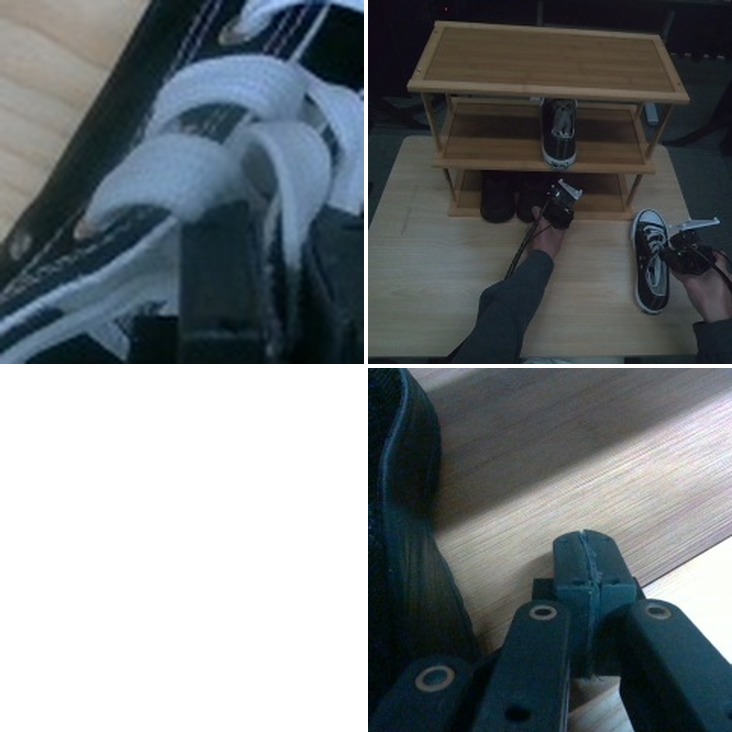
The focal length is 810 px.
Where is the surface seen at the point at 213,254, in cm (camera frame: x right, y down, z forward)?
(0.3, 0.8, 8.8)

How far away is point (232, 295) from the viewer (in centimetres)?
8.1

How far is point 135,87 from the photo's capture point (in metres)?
0.145

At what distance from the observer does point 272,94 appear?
0.328 feet

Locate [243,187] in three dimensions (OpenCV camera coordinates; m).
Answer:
(0.007, 0.001, 0.097)

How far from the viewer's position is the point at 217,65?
10.6 cm

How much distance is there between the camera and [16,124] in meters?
0.187

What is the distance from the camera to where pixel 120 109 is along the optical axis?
0.141m

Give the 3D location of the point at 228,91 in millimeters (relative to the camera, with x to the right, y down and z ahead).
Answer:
(6, -11, 101)

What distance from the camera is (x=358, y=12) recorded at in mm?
137

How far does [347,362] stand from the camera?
0.247 ft

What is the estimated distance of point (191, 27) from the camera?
0.476 ft
